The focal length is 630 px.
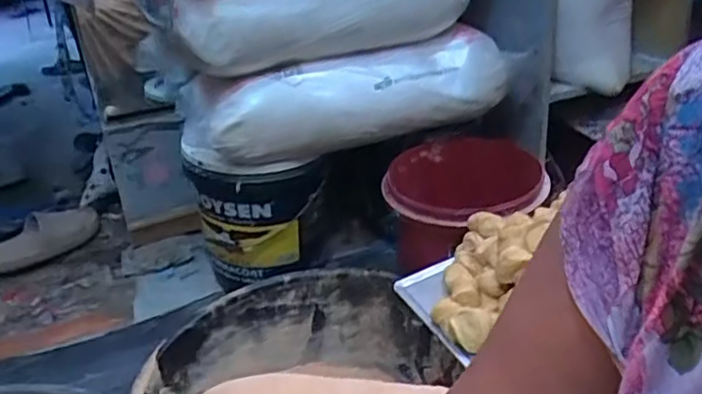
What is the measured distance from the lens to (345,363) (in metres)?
1.161

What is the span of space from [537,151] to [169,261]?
87.9 centimetres

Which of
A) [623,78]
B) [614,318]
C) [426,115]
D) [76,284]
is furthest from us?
[76,284]

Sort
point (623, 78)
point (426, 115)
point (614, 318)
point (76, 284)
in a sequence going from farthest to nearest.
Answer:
point (76, 284) → point (623, 78) → point (426, 115) → point (614, 318)

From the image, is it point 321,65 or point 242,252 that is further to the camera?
point 242,252

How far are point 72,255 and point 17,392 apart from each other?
694 millimetres

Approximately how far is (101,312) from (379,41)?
0.838 metres

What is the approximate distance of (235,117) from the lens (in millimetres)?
1069

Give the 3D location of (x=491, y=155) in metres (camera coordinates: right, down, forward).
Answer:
(0.278, -0.083, 1.239)

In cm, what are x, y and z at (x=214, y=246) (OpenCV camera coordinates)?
(-28.7, 10.3, 131.2)

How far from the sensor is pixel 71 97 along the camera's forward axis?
2.674 m

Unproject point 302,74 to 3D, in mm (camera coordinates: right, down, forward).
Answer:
(-82, -208, 1060)

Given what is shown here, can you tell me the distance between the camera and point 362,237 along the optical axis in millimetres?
1413

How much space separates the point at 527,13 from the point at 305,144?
481 mm

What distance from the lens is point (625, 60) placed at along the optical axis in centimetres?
128.0

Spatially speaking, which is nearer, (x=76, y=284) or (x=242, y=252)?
(x=242, y=252)

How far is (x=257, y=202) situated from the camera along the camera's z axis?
119.8 centimetres

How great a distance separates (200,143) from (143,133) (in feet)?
0.946

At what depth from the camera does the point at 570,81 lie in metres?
1.230

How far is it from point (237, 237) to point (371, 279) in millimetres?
305

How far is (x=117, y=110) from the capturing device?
2185mm

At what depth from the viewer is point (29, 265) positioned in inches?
58.11

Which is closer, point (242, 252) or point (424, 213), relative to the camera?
point (424, 213)
